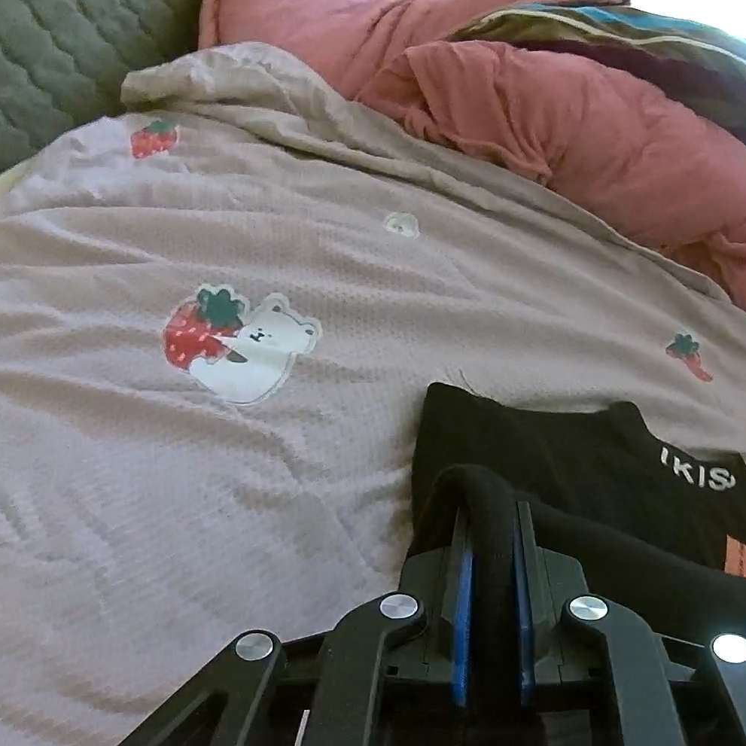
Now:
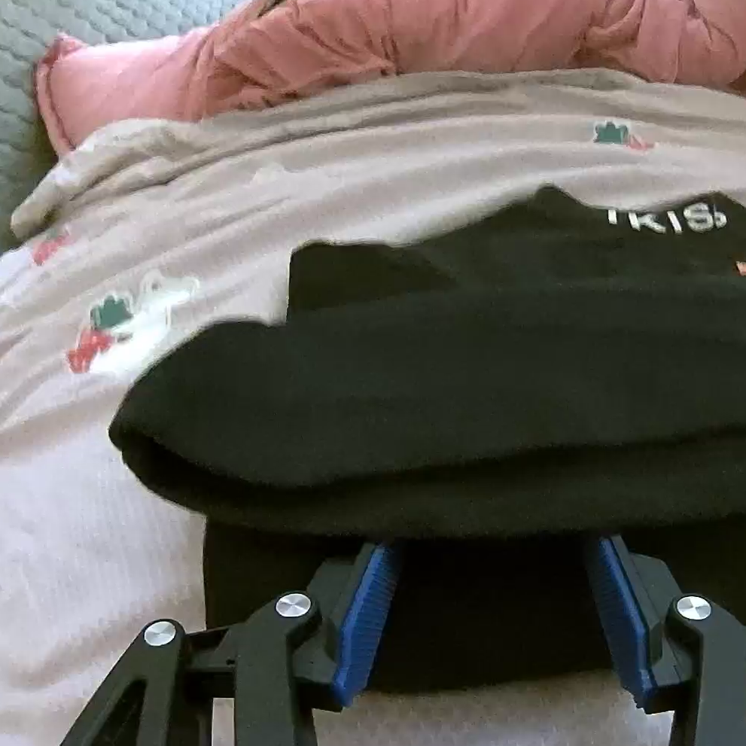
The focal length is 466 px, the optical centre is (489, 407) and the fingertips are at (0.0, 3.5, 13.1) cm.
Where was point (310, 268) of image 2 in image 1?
[445, 411]
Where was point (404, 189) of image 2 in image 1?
[521, 334]
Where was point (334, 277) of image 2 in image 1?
[464, 430]
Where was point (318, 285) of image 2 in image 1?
[448, 433]
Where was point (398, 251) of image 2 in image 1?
[519, 427]
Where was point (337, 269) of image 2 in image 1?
[468, 424]
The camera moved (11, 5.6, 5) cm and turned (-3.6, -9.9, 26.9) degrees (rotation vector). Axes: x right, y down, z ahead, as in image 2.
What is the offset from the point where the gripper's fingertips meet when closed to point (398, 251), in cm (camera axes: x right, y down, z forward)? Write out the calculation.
Same point in image 1: (519, 427)
Lens distortion: small
With the camera's turn undone = (519, 427) rotated by (3.6, 9.9, -26.9) degrees = (598, 364)
Parallax in x = 598 − 398 = 200 px
Pixels from centre = 598 − 489 = 109 px
Depth = (focal length × move right − pixels from centre × move ahead) ÷ parallax = (466 × 11 − 109 × 5) ÷ 200 = (5126 − 545) ÷ 200 = 4581 ÷ 200 = 22.9 cm
Right of the camera ≈ -4.7 cm
Down from the camera ≈ -8.1 cm
From the fingertips = (right, down, depth) − fingertips = (-4.7, -8.1, 22.9) − (0.0, 3.5, 13.1) = (-4.7, -11.6, 9.8) cm
Between the fingers? no
